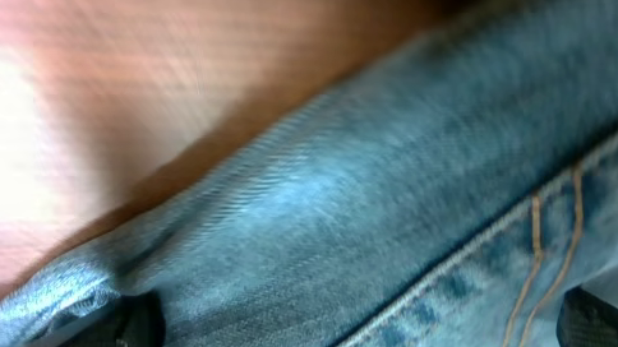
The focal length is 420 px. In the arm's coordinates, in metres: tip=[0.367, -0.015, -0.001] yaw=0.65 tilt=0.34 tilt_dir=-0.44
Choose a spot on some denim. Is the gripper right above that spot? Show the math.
Denim: at (529, 162)
Where the gripper would land: (351, 273)
Error right in the image ≈ 0.042 m
Error up in the image ≈ 0.026 m
Image right, in the arm's axes = (cos(yaw), sin(yaw)) = (cos(0.65), sin(0.65)) = (0.796, 0.605)
Image up, in the arm's axes = (-sin(yaw), cos(yaw)) = (-0.605, 0.796)
Move = error right × image right + error up × image up = 0.042 × (0.796, 0.605) + 0.026 × (-0.605, 0.796) = (0.018, 0.046) m
Target = tip + move = (0.367, -0.015) + (0.018, 0.046) = (0.385, 0.031) m
Length of the move = √(0.018² + 0.046²) = 0.049 m
Lined up (within 0.02 m)? 0.049 ≥ 0.02, so no
